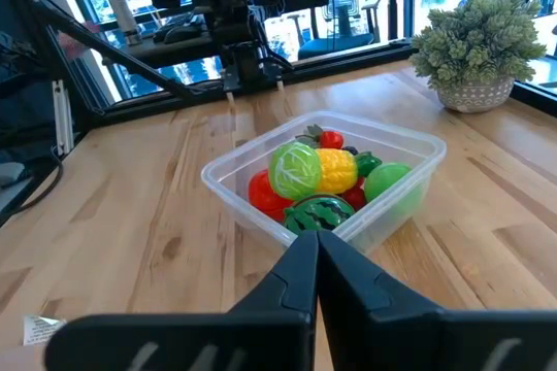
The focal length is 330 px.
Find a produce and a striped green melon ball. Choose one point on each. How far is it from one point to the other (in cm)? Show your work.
Produce: pixel (319, 211), depth: about 25.7 cm
Striped green melon ball: pixel (294, 169), depth: about 28.2 cm
Difference in the image plane: about 3.8 cm
Depth difference = 28.2 - 25.7 = 2.5 cm
Straight-line distance = sqrt(difference in the image plane^2 + depth difference^2) = sqrt(3.8^2 + 2.5^2) = 4.5 cm
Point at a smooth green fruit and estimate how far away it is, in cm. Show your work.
Pixel: (390, 171)
Edge pixels: (364, 190), (401, 163)
Size in the image = sqrt((401 - 364)^2 + (190 - 163)^2) = 46 px
Physical size: about 4.2 cm
Distance from the camera = focal length * physical size / size in the image = 330 * 4.2 / 46 = 30.1 cm
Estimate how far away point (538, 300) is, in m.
0.236
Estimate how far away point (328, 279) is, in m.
0.085
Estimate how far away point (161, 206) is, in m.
0.432
